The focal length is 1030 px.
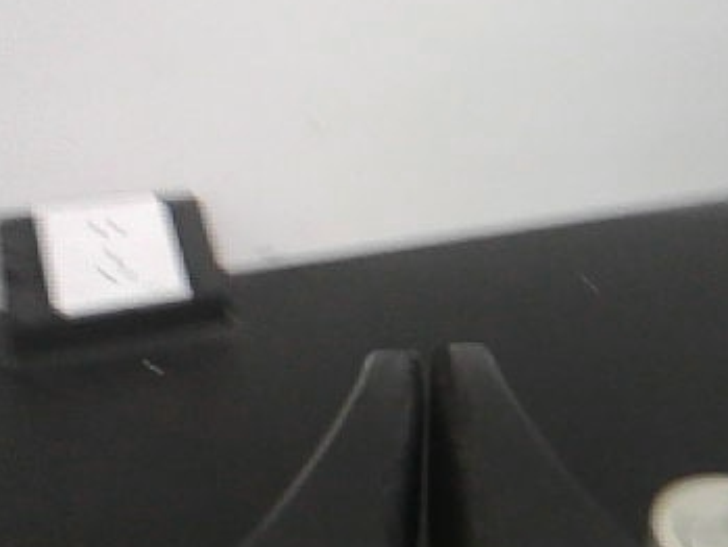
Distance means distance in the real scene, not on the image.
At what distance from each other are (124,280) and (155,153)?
10.7cm

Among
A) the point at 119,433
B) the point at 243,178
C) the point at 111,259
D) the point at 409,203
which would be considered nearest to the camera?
the point at 119,433

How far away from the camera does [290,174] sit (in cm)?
84.6

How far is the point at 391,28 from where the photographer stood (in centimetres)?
82.2

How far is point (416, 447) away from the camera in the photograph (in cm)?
9.5

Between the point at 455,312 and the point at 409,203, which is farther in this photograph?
the point at 409,203

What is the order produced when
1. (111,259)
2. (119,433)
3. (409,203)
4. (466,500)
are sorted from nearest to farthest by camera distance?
(466,500), (119,433), (111,259), (409,203)

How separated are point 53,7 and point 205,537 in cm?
38.7

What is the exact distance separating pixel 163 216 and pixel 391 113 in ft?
0.673

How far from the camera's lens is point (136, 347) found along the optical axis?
0.738m

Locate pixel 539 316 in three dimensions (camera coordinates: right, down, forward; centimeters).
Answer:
(13.3, 3.3, 78.2)

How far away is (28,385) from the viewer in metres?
0.690

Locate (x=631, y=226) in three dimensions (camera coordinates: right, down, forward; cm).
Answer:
(24.8, -4.2, 94.6)

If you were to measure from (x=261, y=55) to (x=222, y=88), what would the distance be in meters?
0.040

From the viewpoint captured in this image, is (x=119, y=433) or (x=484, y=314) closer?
(x=119, y=433)

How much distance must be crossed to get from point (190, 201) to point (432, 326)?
0.214m

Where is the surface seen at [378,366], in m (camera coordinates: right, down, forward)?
(0.002, 0.010, 0.109)

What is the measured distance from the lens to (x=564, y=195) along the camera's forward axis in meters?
0.956

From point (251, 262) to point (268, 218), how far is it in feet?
0.129

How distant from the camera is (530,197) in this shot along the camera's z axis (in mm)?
944

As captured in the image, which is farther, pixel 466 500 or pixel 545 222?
pixel 545 222

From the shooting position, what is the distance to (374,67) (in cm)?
83.3

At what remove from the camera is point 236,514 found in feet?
1.879
